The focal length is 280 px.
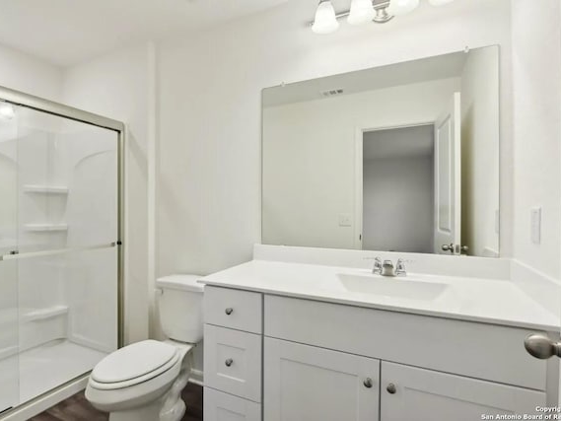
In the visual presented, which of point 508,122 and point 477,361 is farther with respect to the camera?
point 508,122

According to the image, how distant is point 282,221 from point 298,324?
72 centimetres

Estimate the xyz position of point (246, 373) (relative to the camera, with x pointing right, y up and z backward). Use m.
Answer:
(-0.14, -0.67, -1.16)

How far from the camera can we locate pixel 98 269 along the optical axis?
2.12 meters

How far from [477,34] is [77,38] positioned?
2.51 metres

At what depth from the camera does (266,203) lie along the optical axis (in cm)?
172

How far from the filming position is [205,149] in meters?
1.89

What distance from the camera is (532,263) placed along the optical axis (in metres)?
1.05

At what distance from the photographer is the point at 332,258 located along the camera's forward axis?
1555mm

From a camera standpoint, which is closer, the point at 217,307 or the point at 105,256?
the point at 217,307

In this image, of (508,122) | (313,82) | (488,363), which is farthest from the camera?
(313,82)

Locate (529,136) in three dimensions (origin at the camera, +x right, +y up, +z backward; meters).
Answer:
(0.93, 0.28, -1.09)

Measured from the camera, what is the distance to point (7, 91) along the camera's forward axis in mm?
1491

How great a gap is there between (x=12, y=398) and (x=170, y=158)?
1.66 metres

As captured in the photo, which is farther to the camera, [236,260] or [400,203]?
[236,260]

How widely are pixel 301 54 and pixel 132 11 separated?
1091 mm

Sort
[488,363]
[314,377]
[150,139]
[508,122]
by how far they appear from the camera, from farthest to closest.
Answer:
[150,139]
[508,122]
[314,377]
[488,363]

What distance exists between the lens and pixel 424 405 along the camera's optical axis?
0.91 metres

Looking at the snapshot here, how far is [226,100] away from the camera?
6.00 ft

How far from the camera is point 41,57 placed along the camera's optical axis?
2274 mm

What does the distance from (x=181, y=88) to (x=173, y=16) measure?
42 cm

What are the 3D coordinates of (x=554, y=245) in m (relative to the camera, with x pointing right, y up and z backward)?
(0.84, -0.11, -0.90)

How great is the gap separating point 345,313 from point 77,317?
2209mm
